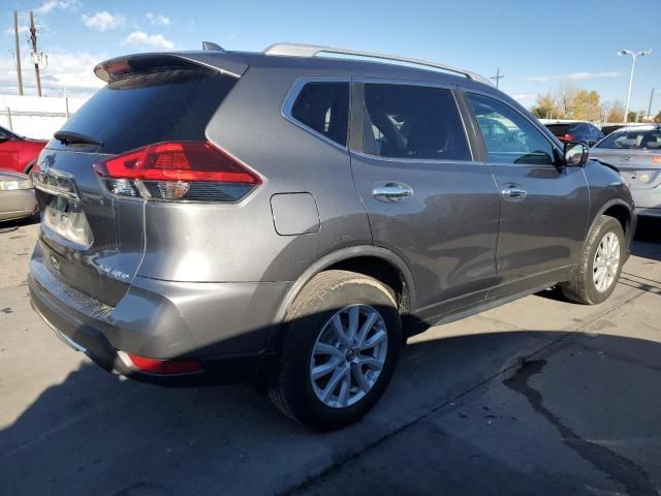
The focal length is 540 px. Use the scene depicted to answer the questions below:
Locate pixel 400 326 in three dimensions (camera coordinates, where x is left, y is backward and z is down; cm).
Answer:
(-38, -293, 43)

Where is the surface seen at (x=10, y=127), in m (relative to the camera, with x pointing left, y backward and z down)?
(14.78, -24.88, -5.56)

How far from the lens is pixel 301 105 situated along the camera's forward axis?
256cm

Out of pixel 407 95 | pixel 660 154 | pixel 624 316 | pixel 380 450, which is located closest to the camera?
pixel 380 450

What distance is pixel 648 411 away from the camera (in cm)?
299

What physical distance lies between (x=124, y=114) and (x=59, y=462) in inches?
66.0

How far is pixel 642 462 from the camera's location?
2545 millimetres

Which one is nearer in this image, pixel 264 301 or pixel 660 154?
pixel 264 301

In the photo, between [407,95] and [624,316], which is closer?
[407,95]

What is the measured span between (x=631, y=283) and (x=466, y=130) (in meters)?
3.21

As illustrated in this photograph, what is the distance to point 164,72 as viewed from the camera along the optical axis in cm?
262

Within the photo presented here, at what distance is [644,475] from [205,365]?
205cm

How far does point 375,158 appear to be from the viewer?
278 cm

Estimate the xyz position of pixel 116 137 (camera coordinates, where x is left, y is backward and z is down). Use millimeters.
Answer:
(982, -2465, -504)

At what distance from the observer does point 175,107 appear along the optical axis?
2.38m

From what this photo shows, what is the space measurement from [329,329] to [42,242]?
5.52 ft

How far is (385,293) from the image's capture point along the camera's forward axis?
2.84 meters

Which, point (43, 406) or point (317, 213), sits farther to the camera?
point (43, 406)

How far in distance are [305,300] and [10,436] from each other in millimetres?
1688

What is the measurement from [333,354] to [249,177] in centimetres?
99

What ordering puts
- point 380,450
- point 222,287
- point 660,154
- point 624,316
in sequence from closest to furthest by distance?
point 222,287 < point 380,450 < point 624,316 < point 660,154

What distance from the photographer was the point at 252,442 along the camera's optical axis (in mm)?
2709

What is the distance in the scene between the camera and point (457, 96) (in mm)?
3373
